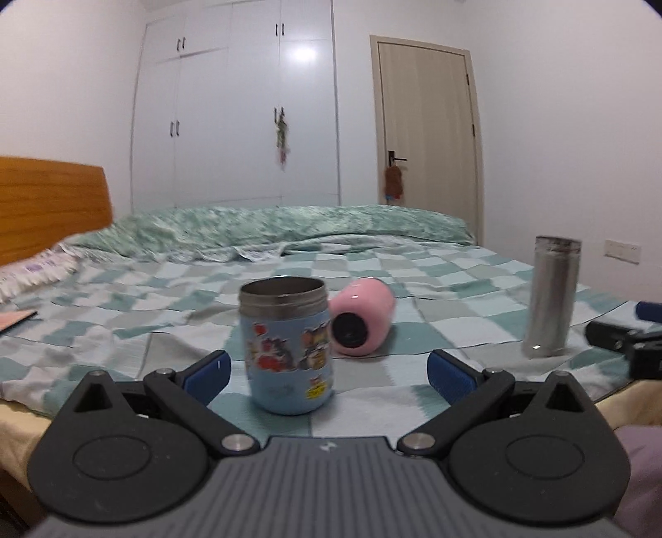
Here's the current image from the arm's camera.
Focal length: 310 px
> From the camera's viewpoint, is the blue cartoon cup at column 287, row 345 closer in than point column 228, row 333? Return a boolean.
true
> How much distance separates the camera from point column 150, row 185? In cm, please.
Roughly 213.9 cm from the viewpoint.
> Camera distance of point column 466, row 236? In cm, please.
Estimated at 123.1 cm.
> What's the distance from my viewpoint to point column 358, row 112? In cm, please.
Around 215.0 cm.
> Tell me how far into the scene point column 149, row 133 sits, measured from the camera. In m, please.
That's 2.040 m.
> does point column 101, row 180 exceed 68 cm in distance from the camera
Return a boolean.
true
